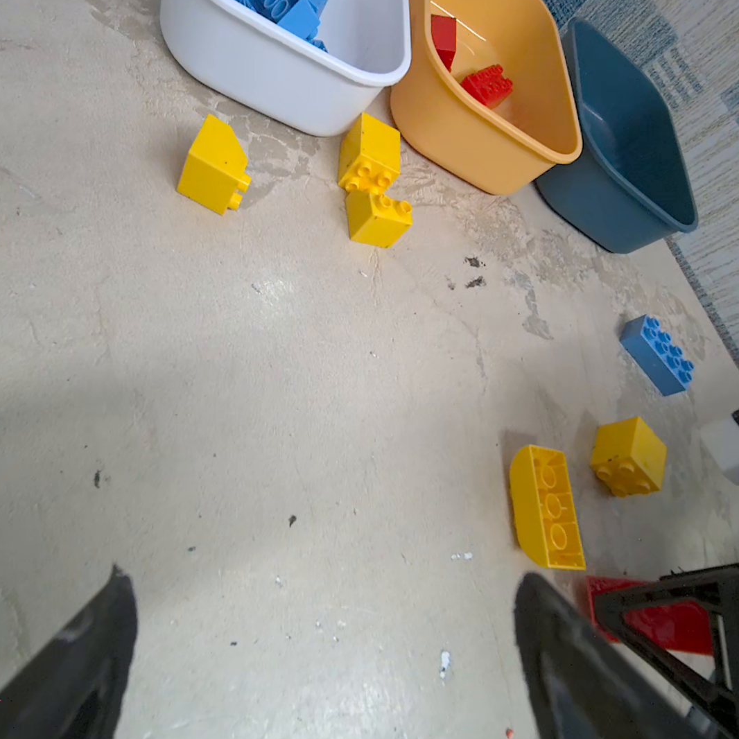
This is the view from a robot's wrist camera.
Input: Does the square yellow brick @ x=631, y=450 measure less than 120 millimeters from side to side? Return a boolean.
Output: true
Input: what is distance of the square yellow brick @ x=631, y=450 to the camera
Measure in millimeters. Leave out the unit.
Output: 319
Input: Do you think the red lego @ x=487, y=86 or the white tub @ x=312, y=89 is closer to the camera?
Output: white tub
